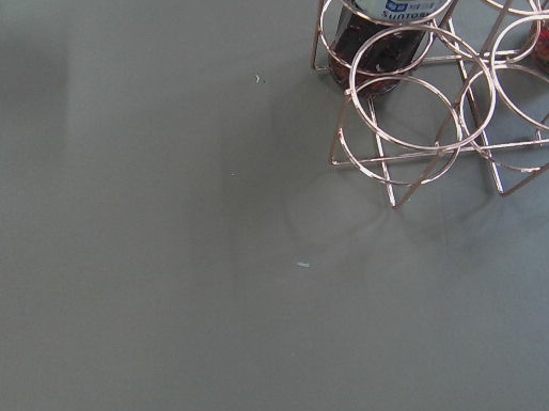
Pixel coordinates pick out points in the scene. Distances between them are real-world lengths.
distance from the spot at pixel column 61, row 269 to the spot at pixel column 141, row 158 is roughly 10 cm
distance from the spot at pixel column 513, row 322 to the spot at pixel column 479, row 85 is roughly 20 cm
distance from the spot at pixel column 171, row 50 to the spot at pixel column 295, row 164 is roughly 15 cm
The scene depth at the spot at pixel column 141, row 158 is 40 cm.
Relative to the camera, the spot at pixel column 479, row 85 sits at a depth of 42 cm.
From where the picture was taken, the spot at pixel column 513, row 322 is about 36 cm away.
